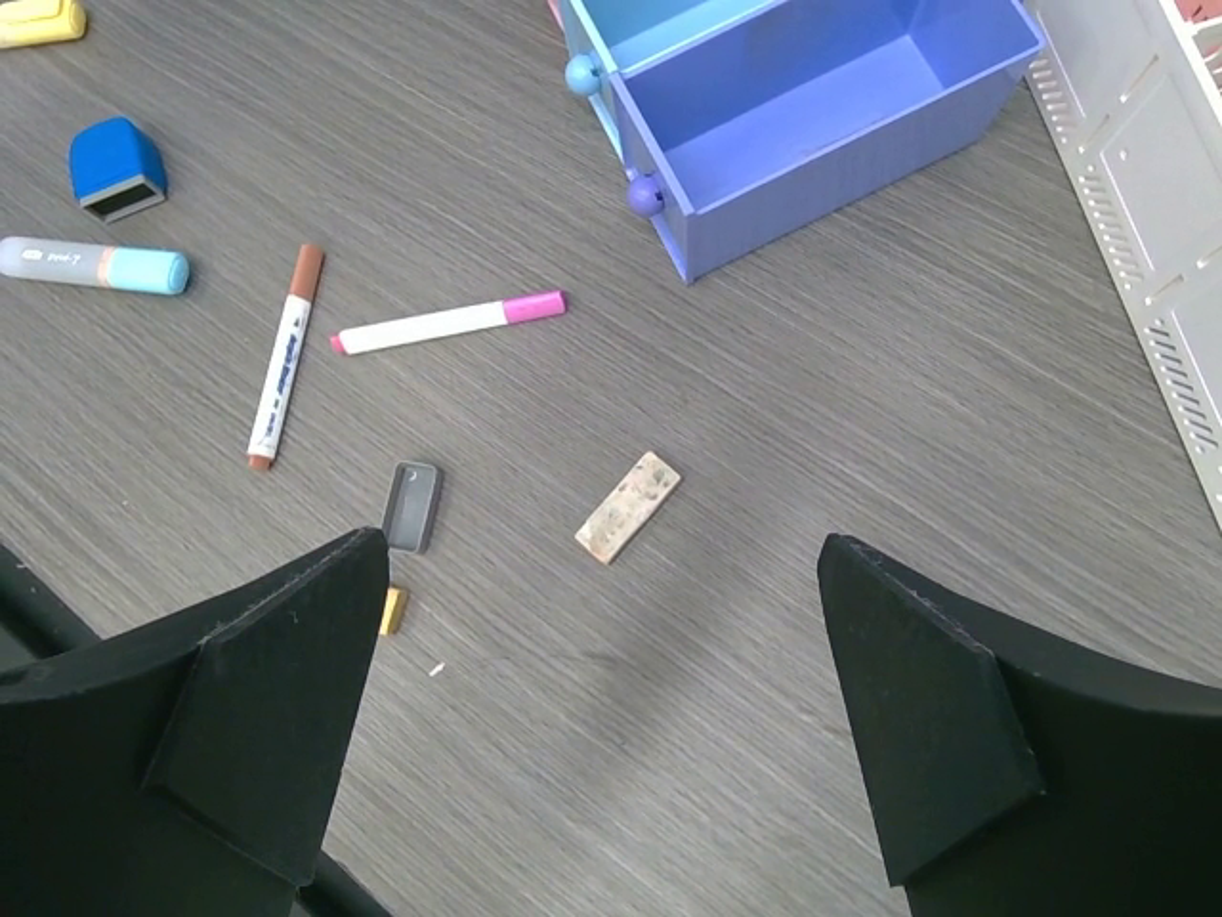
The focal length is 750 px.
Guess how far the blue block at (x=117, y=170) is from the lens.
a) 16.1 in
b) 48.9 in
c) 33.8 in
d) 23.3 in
a
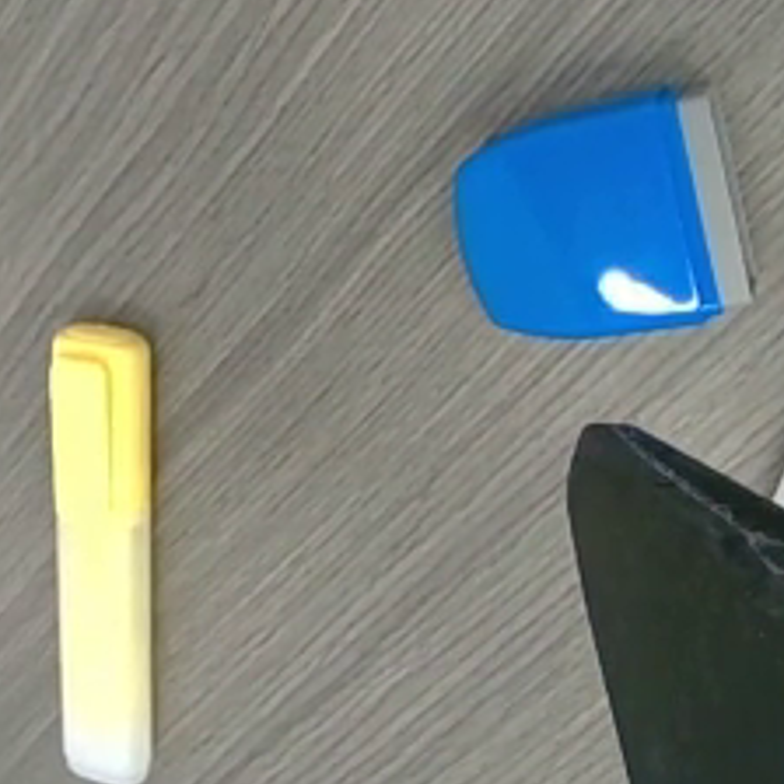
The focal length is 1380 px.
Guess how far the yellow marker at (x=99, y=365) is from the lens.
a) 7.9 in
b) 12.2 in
b
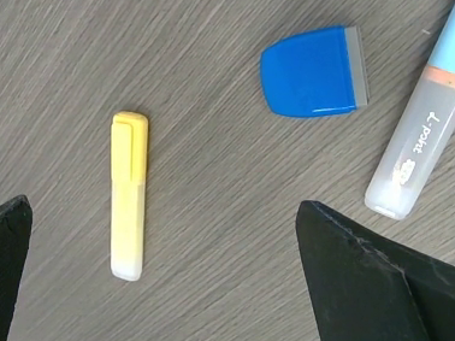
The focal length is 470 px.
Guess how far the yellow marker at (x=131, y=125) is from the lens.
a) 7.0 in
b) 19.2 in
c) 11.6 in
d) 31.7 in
c
